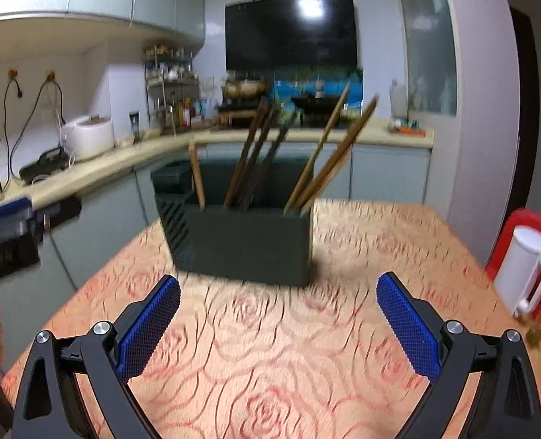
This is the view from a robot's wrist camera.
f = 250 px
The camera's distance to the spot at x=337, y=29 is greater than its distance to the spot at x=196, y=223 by 80.7 centimetres.
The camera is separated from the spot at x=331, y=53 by 120.3 centimetres.
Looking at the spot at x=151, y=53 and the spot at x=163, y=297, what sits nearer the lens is the spot at x=163, y=297.
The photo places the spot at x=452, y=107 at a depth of 67.3 centimetres.
